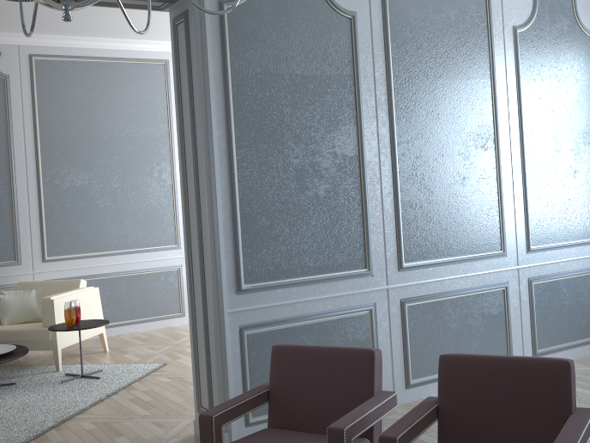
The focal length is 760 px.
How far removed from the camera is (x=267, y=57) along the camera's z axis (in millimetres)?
3839

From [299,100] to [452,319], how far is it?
160 cm

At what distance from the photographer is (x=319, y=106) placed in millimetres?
3995

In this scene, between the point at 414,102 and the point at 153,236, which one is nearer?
the point at 414,102

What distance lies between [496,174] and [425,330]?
3.54 ft

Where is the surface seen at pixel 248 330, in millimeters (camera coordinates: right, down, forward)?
(-229, 539, 3791)

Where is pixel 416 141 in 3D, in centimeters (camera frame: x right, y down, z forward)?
(70, -46, 432)

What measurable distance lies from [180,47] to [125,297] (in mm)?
3879

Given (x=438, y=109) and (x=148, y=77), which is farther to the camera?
(x=148, y=77)

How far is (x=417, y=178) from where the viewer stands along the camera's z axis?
433cm

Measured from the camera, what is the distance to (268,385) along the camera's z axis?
3.03 meters

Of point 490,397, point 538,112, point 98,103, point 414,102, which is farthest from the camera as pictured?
point 98,103

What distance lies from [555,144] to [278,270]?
7.23ft

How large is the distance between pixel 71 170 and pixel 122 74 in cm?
103

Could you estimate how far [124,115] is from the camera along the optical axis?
23.6 feet

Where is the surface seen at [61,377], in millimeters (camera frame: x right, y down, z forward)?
(-1659, 1104, 5531)

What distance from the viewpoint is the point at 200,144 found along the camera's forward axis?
3693 mm

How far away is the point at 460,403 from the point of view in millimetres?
2570

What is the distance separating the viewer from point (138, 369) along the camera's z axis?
220 inches

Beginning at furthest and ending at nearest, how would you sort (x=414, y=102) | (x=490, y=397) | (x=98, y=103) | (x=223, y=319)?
(x=98, y=103)
(x=414, y=102)
(x=223, y=319)
(x=490, y=397)

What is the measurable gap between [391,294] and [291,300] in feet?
2.11

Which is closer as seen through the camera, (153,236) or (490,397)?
(490,397)

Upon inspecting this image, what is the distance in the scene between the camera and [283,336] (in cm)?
389
